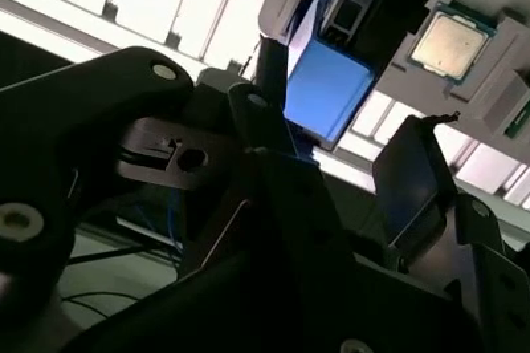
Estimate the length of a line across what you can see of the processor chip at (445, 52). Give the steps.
Real size: about 3.2 cm
Edge pixels: (435, 72), (464, 19)
Size in the image = sqrt((464 - 435)^2 + (72 - 19)^2) = 60 px
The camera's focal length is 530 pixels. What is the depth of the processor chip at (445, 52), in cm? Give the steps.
Depth = focal length * real size / size in the image = 530 * 3.2 / 60 = 28.3 cm
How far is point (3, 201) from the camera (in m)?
0.07
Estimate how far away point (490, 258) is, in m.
0.10
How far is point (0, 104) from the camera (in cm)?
7.8
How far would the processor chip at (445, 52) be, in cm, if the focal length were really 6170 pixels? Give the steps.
Depth = focal length * real size / size in the image = 6170 * 3.2 / 60 = 329.1 cm
